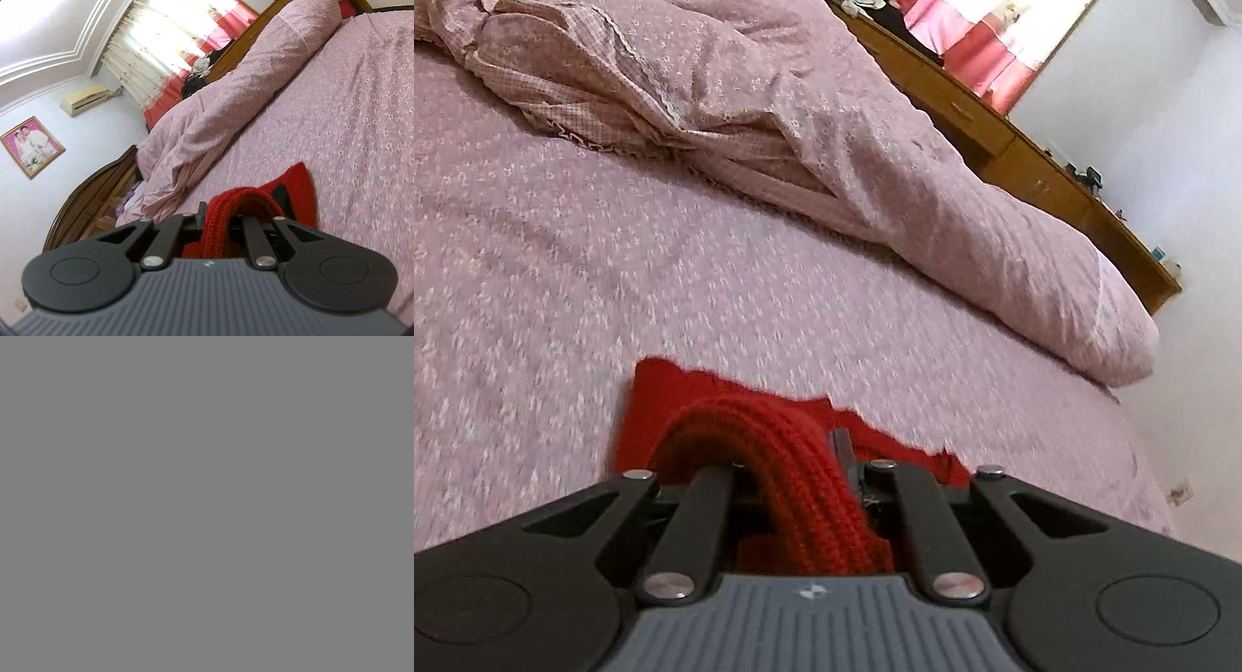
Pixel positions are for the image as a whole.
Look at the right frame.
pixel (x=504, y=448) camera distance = 233 mm
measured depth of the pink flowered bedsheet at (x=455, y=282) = 281 mm
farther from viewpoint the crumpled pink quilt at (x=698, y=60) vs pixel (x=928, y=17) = Pixel (x=928, y=17)
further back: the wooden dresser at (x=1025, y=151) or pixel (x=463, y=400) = The wooden dresser at (x=1025, y=151)
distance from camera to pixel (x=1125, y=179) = 2371 mm
